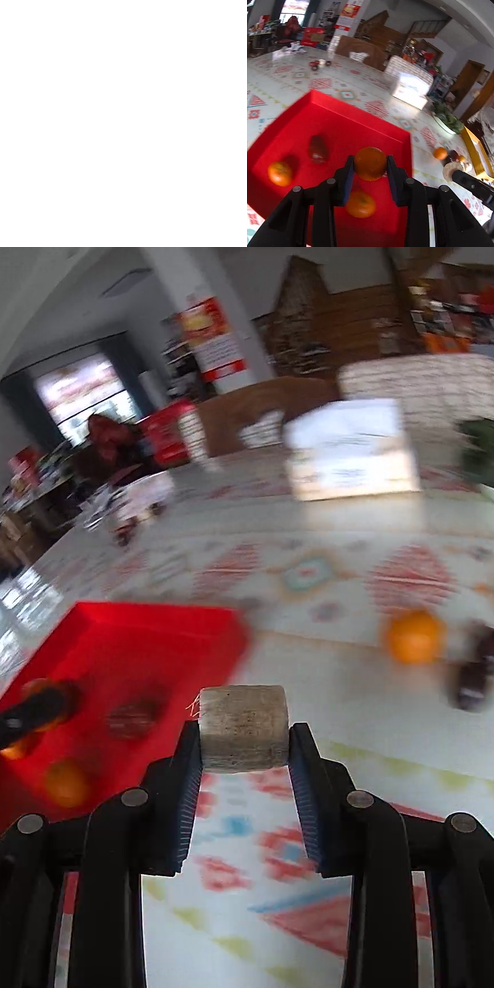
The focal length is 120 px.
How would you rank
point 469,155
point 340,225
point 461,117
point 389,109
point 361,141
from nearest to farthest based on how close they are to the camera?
point 340,225 → point 361,141 → point 389,109 → point 469,155 → point 461,117

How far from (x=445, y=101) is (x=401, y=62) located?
127.92 inches

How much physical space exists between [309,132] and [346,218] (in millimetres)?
150

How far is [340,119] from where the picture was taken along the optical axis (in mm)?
234

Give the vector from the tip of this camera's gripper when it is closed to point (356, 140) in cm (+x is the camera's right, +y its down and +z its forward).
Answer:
(-2.5, -0.9, 8.4)

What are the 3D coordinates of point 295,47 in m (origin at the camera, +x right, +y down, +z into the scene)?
(-0.439, -0.449, 0.467)

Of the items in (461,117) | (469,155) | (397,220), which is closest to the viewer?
(397,220)

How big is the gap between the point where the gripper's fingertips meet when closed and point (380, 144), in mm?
101

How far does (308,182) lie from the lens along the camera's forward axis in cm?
12.6

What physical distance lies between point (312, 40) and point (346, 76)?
96.94 inches

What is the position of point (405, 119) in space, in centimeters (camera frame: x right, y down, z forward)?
(10.7, -1.2, 34.5)

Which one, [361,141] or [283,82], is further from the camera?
[283,82]

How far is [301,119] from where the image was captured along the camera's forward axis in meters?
0.194

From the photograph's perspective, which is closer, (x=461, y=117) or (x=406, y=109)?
(x=406, y=109)

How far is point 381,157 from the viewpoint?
11.3 cm

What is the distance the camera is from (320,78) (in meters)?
0.334

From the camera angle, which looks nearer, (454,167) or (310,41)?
(454,167)

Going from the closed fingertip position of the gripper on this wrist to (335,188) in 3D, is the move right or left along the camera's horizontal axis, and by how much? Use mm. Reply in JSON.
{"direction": "left", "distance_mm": 25}

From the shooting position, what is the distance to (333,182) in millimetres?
74

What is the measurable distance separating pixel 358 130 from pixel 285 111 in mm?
144

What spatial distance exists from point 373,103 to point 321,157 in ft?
0.768

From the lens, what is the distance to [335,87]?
1.061 feet

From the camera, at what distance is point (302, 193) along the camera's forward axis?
0.201 ft

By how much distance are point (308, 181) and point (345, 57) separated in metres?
0.696

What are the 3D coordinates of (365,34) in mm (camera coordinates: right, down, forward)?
(-169, -2876, 2956)

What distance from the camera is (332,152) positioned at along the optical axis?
0.176 metres

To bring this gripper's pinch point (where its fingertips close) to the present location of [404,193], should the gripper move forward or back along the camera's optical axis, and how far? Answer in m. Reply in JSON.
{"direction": "back", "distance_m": 0.058}
